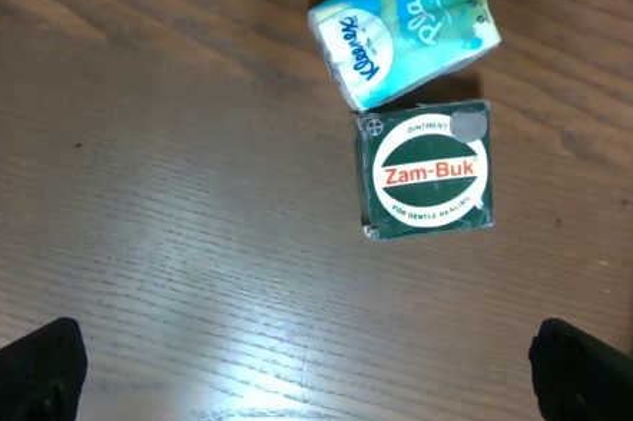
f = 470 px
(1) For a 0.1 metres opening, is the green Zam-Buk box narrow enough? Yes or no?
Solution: yes
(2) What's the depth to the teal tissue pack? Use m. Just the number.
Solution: 0.202
